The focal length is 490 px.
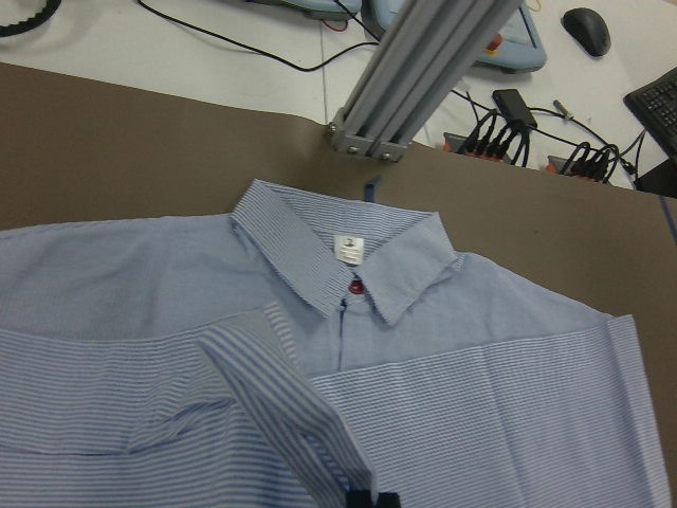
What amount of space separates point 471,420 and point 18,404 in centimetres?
30.8

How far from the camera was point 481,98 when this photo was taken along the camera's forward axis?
73.8 centimetres

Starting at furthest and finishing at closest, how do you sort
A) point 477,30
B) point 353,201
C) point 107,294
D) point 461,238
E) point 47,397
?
point 461,238, point 353,201, point 477,30, point 107,294, point 47,397

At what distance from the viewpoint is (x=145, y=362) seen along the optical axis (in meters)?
0.31

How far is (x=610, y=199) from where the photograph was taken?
1.940 ft

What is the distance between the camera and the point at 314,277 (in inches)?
14.96

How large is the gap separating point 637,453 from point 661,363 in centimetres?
11.2

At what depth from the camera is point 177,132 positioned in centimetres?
39.5

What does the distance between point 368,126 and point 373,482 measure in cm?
31.9

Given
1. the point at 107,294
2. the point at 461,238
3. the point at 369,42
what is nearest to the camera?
the point at 107,294

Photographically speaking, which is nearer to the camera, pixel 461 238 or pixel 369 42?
pixel 461 238

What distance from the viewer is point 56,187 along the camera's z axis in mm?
339

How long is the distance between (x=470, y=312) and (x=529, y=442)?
0.11 metres

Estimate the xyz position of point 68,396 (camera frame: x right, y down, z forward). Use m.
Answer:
(-0.159, 0.082, 0.288)

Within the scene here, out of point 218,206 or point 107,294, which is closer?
point 107,294

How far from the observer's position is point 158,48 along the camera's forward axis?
0.56 metres

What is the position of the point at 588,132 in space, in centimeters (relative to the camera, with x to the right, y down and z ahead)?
(40.9, -20.3, 80.4)

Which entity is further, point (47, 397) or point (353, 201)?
point (353, 201)

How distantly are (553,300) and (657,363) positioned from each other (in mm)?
134

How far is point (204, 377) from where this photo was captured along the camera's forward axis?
1.047ft

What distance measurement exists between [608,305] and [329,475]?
0.44 m

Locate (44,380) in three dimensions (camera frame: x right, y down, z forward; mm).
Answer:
(-172, 72, 287)

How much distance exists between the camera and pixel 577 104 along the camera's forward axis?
32.61 inches
